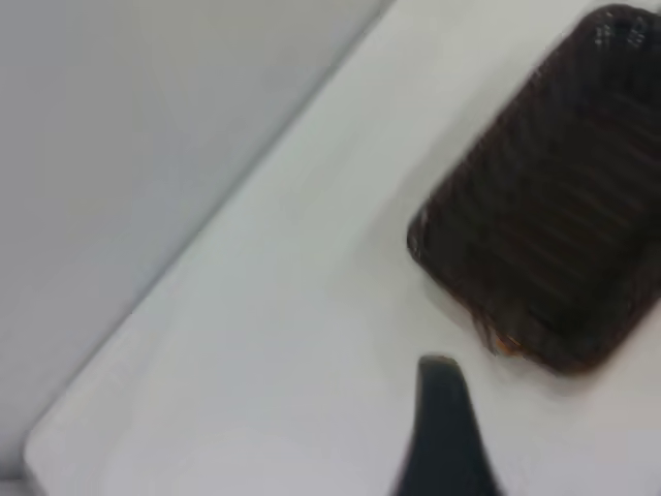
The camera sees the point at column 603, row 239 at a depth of 24 inches.
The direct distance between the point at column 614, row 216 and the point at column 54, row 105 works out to 21 inches.
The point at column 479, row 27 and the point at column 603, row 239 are 13 inches apart.
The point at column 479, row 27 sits 31 inches from the camera.
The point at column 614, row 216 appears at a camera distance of 24 inches.
